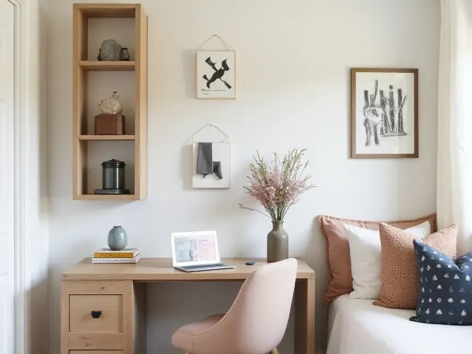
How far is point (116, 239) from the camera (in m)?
3.06
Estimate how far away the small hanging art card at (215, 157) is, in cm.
327.5
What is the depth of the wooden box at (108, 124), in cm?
305.7
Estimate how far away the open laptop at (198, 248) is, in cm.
301.6
